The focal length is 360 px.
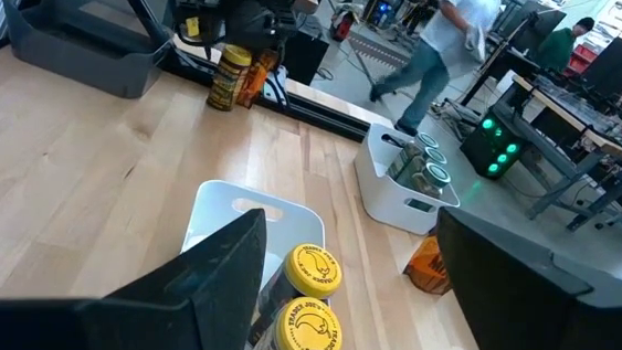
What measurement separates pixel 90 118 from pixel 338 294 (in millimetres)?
399

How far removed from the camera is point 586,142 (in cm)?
299.6

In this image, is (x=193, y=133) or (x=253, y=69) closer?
(x=193, y=133)

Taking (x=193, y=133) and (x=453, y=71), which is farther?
(x=453, y=71)

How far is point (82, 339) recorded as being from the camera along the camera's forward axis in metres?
0.034

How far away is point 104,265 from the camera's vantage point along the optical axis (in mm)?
340

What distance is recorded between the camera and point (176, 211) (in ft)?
1.397

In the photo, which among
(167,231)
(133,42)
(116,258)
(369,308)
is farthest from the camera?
(133,42)

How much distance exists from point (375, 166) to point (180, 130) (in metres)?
0.316

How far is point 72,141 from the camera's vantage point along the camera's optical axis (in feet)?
1.424

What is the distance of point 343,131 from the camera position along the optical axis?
0.763m

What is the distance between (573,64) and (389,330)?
4290 millimetres

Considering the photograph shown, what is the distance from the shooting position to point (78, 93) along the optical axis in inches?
19.93

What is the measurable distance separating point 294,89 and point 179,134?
14.75 inches

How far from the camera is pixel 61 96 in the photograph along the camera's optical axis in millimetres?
485

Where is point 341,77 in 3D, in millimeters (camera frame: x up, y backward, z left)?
(1000, -3658, -318)

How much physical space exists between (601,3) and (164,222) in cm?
512.3

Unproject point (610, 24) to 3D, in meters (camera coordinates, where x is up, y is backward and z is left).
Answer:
(1.621, -3.779, -3.234)

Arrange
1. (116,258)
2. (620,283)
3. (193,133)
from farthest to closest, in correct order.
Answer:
(193,133)
(116,258)
(620,283)

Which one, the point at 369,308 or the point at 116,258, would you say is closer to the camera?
the point at 116,258

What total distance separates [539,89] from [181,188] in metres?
3.715

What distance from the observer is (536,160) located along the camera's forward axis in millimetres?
3399

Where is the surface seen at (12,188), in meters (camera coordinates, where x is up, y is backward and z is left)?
(-0.013, -0.357, 0.298)
